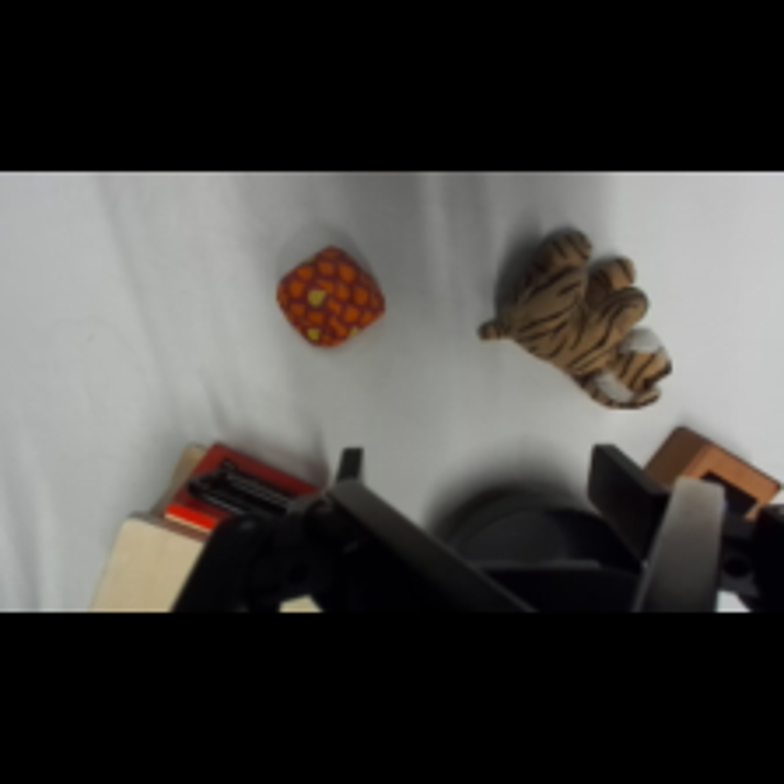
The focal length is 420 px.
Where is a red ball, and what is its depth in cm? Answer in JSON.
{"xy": [330, 295], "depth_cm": 26.8}
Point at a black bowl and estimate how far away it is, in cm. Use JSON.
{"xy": [526, 530], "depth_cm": 39.2}
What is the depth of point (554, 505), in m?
0.323
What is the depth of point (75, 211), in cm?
29.6
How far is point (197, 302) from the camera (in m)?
0.319
